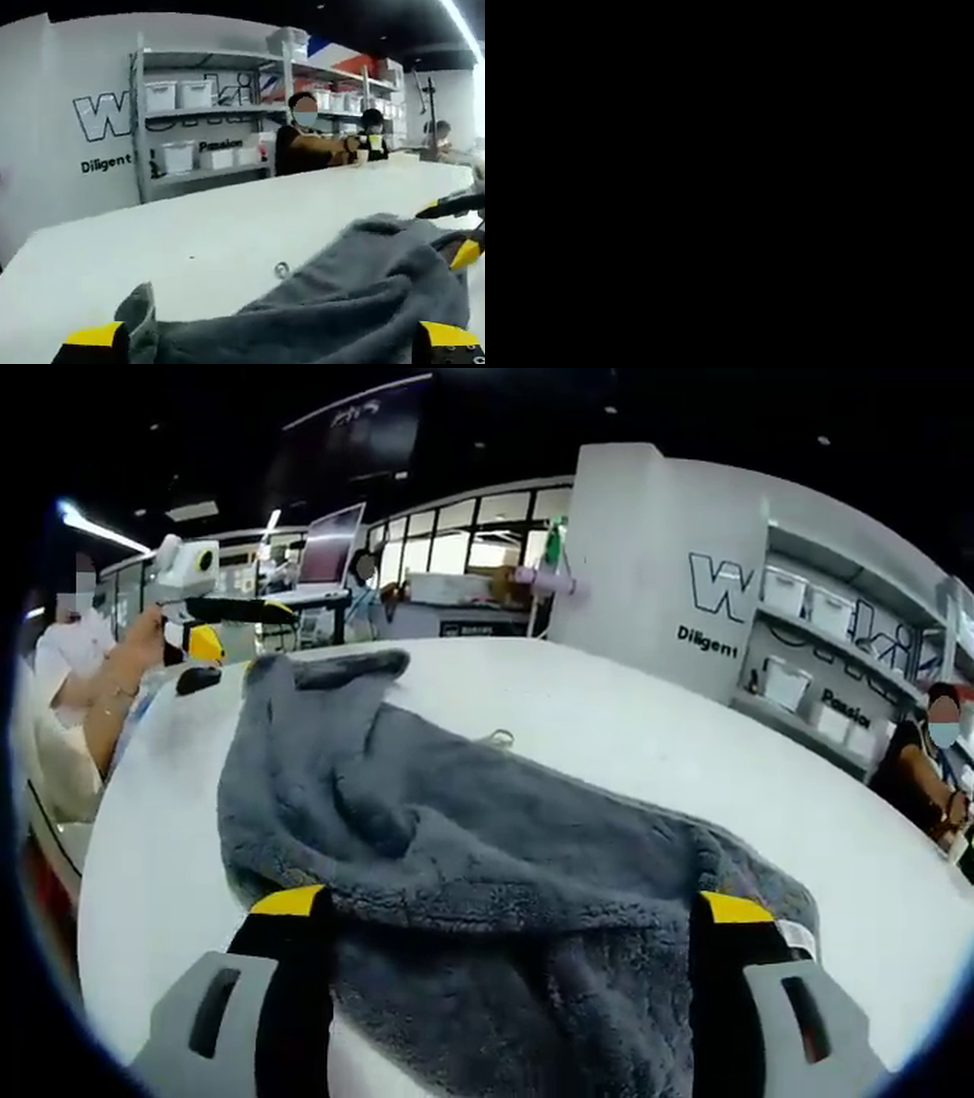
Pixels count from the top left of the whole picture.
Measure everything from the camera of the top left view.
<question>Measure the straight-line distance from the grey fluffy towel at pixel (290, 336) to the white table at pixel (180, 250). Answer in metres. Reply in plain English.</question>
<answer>Around 0.32 meters.</answer>
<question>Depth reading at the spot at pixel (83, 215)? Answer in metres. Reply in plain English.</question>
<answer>2.21 meters from the camera.</answer>
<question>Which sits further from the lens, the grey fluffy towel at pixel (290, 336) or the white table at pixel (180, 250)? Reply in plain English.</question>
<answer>the white table</answer>
